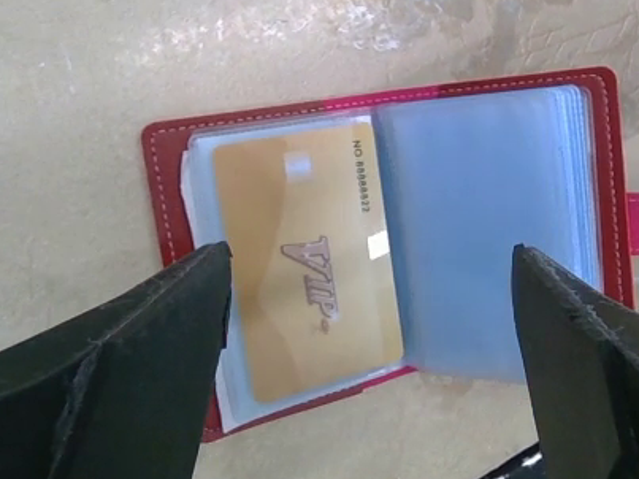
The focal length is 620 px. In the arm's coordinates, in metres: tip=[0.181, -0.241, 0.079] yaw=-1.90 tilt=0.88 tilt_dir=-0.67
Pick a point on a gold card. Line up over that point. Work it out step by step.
Gold card: pixel (300, 194)
Where the gripper would land: (307, 224)
Gap right in the image ≈ -0.002 m
Gap up in the image ≈ 0.010 m
Image right, in the arm's axes = (cos(yaw), sin(yaw)) = (cos(-1.90), sin(-1.90)) = (-0.323, -0.946)
Image up, in the arm's axes = (-sin(yaw), cos(yaw)) = (0.946, -0.323)
Move = gap right × image right + gap up × image up = -0.002 × (-0.323, -0.946) + 0.010 × (0.946, -0.323) = (0.010, -0.001) m
Target = tip + move = (0.181, -0.241) + (0.010, -0.001) = (0.191, -0.242) m
Length of the move = √(0.010² + (-0.001)²) = 0.010 m
Already lined up (within 0.02 m)? 0.010 < 0.02, so yes
